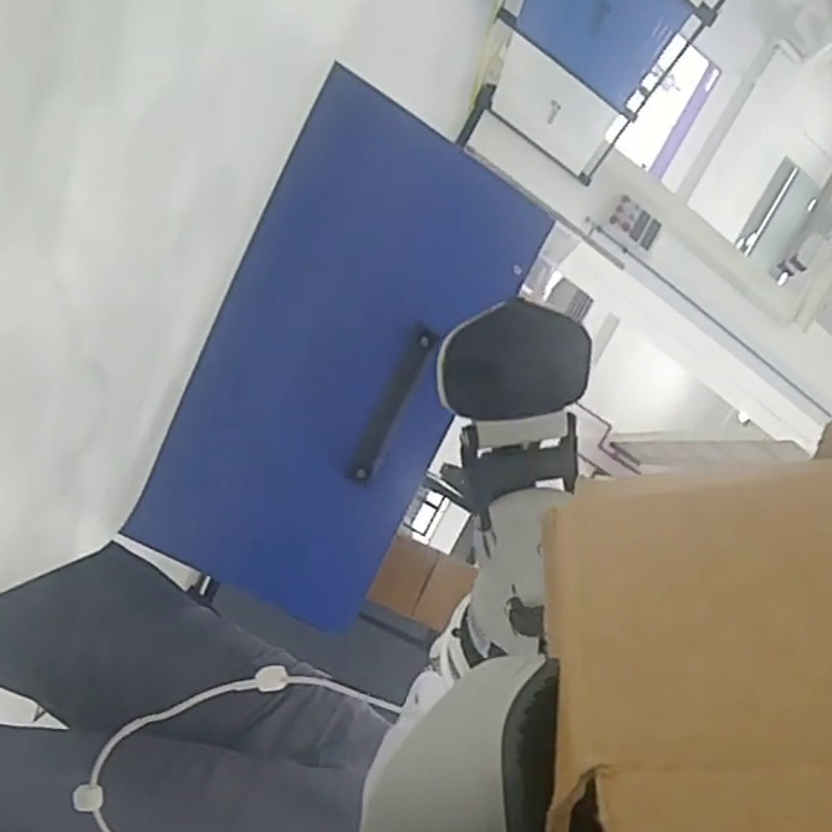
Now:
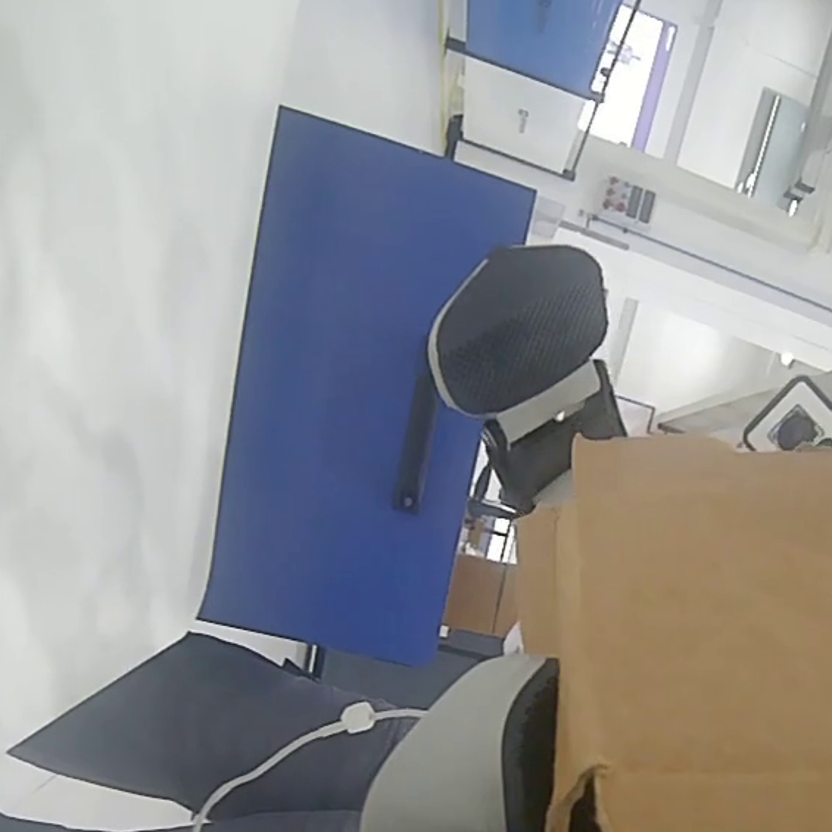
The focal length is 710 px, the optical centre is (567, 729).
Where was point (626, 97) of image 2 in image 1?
[656, 124]
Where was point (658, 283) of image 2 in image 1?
[643, 309]
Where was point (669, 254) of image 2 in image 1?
[660, 285]
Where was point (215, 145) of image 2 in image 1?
[266, 95]
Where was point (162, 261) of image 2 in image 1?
[188, 194]
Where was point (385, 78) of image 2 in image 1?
[429, 27]
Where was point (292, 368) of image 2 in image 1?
[279, 314]
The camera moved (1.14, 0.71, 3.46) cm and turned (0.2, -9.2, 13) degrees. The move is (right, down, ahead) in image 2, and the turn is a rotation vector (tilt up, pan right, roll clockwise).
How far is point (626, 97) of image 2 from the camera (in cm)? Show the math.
Same point in image 1: (656, 124)
Lens distortion: too large to triangulate
Estimated depth ≈ 534.0 cm
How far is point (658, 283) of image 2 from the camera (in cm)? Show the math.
Same point in image 1: (643, 309)
Lens distortion: too large to triangulate
Estimated depth ≈ 556.7 cm
